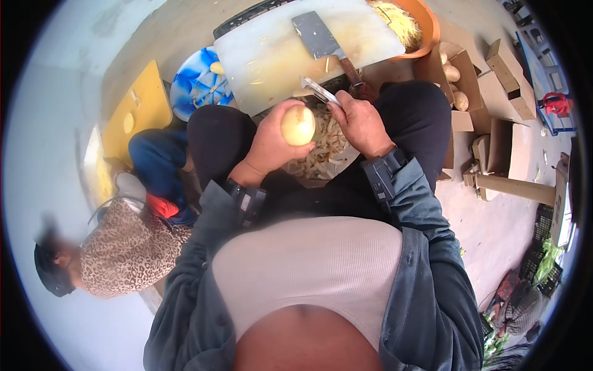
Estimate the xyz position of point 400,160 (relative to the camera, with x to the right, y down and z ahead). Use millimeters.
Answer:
(167, -31, 261)

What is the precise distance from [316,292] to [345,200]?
17.8 centimetres

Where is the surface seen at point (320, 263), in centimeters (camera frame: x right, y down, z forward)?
(2.6, 8.2, 17.4)

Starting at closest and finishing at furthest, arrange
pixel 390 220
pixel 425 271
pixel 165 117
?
pixel 425 271, pixel 390 220, pixel 165 117

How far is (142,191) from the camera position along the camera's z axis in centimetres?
41.5

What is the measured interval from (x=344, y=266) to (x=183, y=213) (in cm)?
62.1

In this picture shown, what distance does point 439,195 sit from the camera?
0.718m

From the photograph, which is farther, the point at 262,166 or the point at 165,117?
the point at 165,117

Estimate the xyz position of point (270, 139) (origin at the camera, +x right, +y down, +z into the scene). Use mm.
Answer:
(-37, -65, 297)

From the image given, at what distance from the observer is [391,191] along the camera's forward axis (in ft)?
0.837

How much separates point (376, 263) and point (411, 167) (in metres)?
0.173

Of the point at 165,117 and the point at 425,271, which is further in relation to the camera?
the point at 165,117

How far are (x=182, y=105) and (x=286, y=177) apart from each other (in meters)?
0.698

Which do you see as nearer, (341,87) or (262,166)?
(262,166)

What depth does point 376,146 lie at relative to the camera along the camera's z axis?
275 millimetres

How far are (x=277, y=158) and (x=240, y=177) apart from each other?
0.226 feet

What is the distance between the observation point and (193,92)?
0.810 m

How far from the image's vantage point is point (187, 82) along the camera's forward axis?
759 millimetres

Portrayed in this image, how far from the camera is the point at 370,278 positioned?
0.502 ft

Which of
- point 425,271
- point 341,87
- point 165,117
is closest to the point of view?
point 425,271

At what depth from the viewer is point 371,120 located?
0.272 m

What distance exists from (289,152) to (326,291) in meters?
0.216

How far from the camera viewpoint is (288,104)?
29.6 cm
